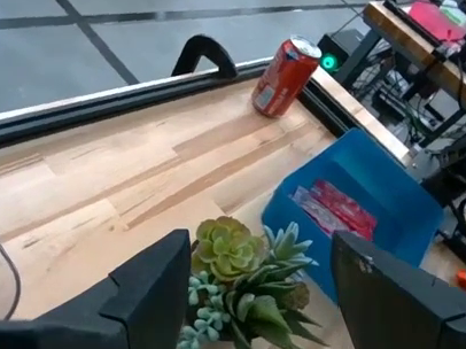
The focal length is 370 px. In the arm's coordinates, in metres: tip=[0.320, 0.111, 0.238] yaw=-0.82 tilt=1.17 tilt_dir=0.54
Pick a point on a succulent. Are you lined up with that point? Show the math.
Succulent: pixel (230, 251)
Going straight down, the gripper lands: below the image
Gap right in the image ≈ 0.067 m
Gap up in the image ≈ 0.118 m
Image right, in the arm's axes = (cos(yaw), sin(yaw)) = (cos(-0.82), sin(-0.82)) = (0.682, -0.731)
Image up, in the arm's axes = (-sin(yaw), cos(yaw)) = (0.731, 0.682)
Move = gap right · image right + gap up · image up = 0.067 · (0.682, -0.731) + 0.118 · (0.731, 0.682) = (0.132, 0.031) m
Target = tip + move = (0.320, 0.111) + (0.132, 0.031) = (0.452, 0.142) m
Length of the move = √(0.132² + 0.031²) = 0.136 m
Lined up (within 0.02 m)? 0.136 ≥ 0.02, so no
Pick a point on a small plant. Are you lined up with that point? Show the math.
Small plant: pixel (247, 288)
Going straight down, the gripper lands: below the image
Gap right in the image ≈ 0.080 m
Gap up in the image ≈ 0.084 m
Image right, in the arm's axes = (cos(yaw), sin(yaw)) = (cos(-0.82), sin(-0.82)) = (0.682, -0.731)
Image up, in the arm's axes = (-sin(yaw), cos(yaw)) = (0.731, 0.682)
Move = gap right · image right + gap up · image up = 0.080 · (0.682, -0.731) + 0.084 · (0.731, 0.682) = (0.116, -0.001) m
Target = tip + move = (0.320, 0.111) + (0.116, -0.001) = (0.436, 0.110) m
Length of the move = √(0.116² + (-0.001)²) = 0.116 m
Lined up (within 0.02 m)? 0.116 ≥ 0.02, so no
